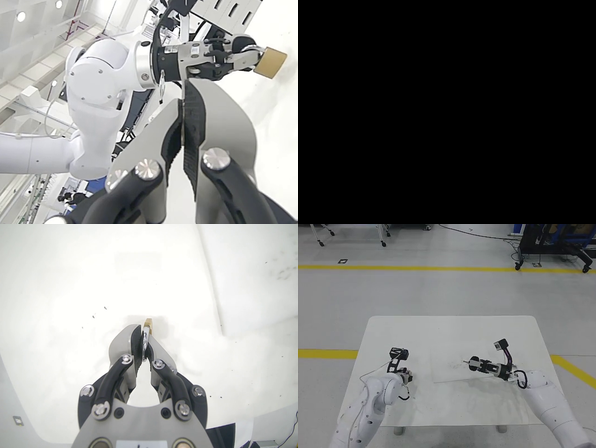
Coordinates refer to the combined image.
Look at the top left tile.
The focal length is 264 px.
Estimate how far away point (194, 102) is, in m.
0.112
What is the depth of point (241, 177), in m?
0.081
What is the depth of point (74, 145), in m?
0.541
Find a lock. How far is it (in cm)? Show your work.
Pixel: (272, 62)
Edge pixels: (263, 75), (277, 50)
Size in the image = sqrt((277 - 263)^2 + (75 - 50)^2) = 29 px
Physical size: about 4.1 cm
Distance = focal length * physical size / size in the image = 264 * 4.1 / 29 = 37.3 cm
